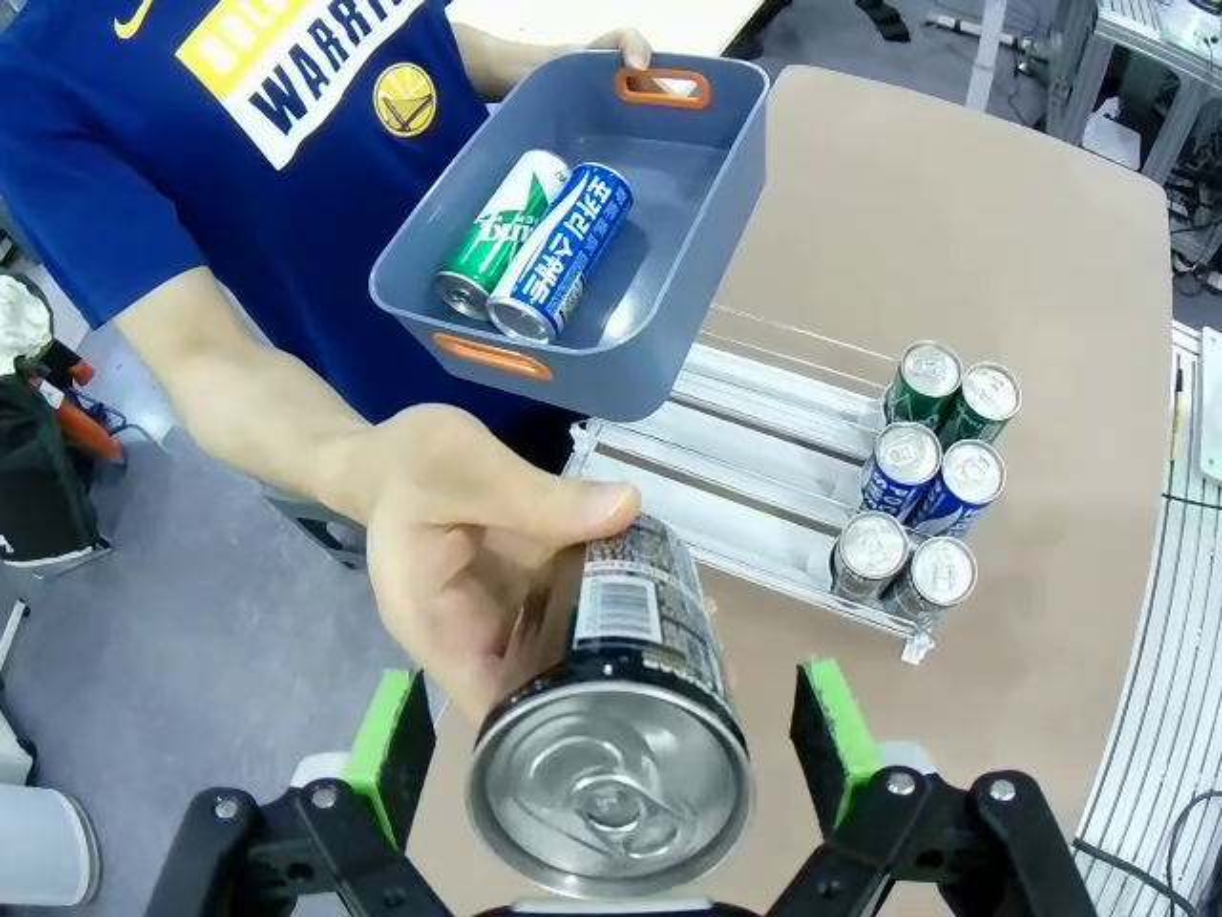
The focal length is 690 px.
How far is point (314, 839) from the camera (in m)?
0.084
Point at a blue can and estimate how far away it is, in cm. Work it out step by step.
Pixel: (558, 249)
Edges: (532, 234), (588, 270)
Apparent size = √((588 - 532)² + (270 - 234)²) = 67 px
True size ≈ 4.4 cm
Distance from the camera = focal length · true size / apparent size = 690 · 4.4 / 67 = 45.3 cm
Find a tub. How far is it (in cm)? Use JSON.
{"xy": [716, 230], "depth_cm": 40.5}
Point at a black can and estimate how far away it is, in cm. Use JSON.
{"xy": [621, 660], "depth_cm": 11.8}
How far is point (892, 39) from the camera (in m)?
2.133
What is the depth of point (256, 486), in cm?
179.8
